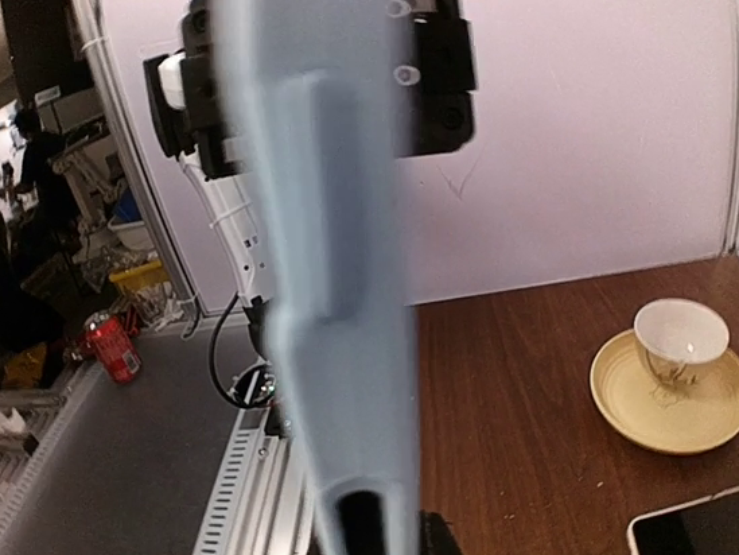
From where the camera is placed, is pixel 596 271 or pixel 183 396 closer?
pixel 183 396

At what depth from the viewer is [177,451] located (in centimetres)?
52.9

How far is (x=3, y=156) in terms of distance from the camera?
246.3 centimetres

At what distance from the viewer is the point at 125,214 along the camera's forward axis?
95.3cm

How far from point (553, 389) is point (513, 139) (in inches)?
14.29

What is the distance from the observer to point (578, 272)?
0.731 metres

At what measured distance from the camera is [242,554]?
0.388 m

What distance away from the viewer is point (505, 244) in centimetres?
70.9

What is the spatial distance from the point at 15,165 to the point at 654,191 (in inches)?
143.30

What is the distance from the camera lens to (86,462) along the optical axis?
1.750 ft

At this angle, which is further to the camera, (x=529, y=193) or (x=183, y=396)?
(x=529, y=193)

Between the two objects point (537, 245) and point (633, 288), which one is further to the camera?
point (537, 245)

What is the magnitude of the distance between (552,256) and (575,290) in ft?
0.273

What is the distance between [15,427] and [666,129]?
1.212 m

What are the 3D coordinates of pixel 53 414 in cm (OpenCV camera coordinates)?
(-55.7, 23.4, 64.4)

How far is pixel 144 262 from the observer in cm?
92.9

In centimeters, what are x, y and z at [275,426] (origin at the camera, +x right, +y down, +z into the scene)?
(-11.7, 18.3, 53.7)
